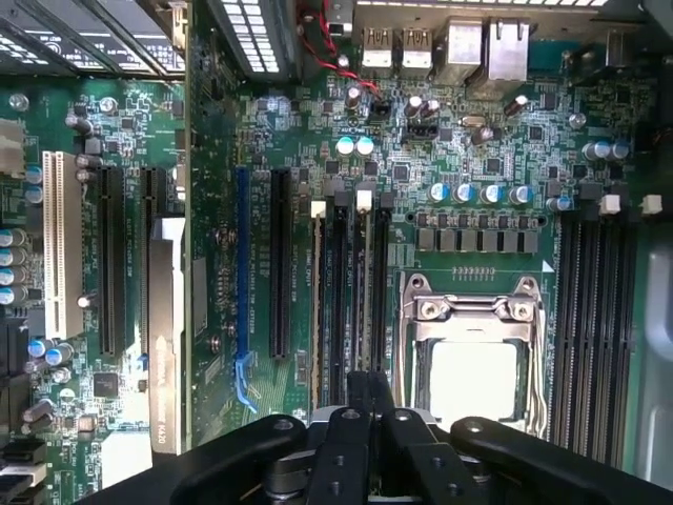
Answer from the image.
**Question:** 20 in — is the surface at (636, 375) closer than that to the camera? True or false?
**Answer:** True

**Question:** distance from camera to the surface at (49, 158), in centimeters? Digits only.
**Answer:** 18.2

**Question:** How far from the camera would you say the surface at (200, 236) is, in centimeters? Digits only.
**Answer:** 14.1

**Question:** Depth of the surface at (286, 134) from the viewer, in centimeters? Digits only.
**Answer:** 20.0

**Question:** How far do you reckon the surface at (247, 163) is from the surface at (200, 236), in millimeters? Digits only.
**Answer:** 71

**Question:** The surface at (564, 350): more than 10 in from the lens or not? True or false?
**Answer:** False

